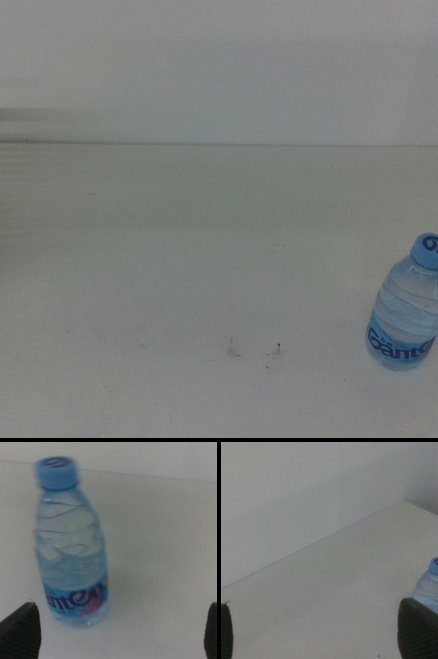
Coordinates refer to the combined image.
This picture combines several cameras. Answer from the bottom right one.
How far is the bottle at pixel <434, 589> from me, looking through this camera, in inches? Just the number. 18.1
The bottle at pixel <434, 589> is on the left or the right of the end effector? right
